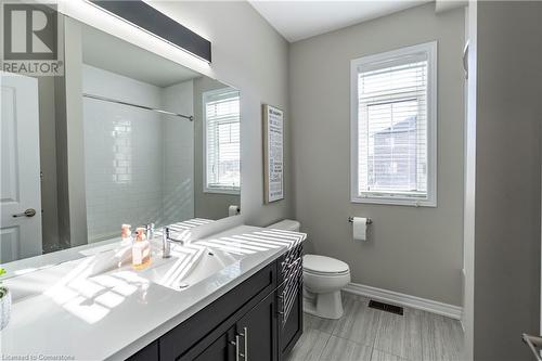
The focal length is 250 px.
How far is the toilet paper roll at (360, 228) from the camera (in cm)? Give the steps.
Opposite edges: (360, 217), (359, 240)
Physical size: about 22.5 cm
Size in pixels = sqrt((360 - 359)^2 + (240 - 217)^2) = 23 px
Distance = focal length * physical size / size in pixels = 250 * 22.5 / 23 = 244.6 cm
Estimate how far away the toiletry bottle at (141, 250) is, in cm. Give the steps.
Opposite edges: (141, 227), (141, 267)
Physical size: about 19.7 cm
Size in pixels = 267 - 227 = 40 px
Distance = focal length * physical size / size in pixels = 250 * 19.7 / 40 = 123.1 cm
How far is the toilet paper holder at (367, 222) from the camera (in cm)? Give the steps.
Opposite edges: (347, 220), (372, 221)
Physical size: about 24.2 cm
Size in pixels = sqrt((372 - 347)^2 + (221 - 220)^2) = 25 px
Distance = focal length * physical size / size in pixels = 250 * 24.2 / 25 = 242.0 cm
